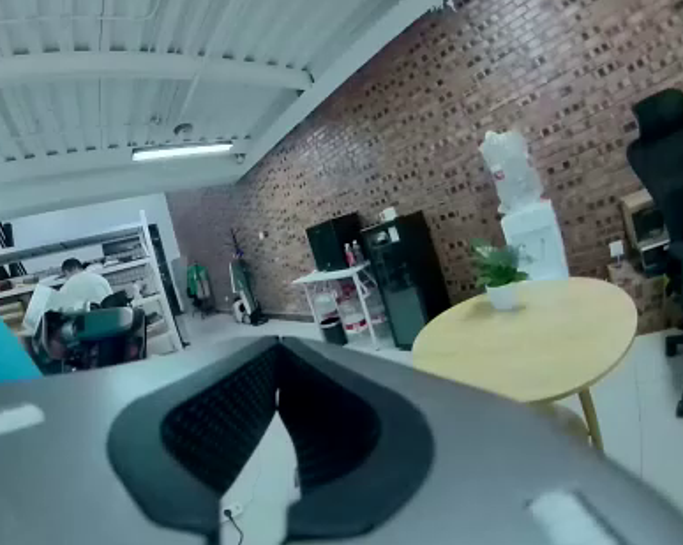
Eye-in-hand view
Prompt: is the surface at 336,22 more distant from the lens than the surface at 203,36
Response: Yes.

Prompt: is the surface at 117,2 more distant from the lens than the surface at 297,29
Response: No.

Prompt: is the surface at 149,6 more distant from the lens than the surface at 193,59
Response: No.

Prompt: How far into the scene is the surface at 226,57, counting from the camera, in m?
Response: Around 1.85 m.

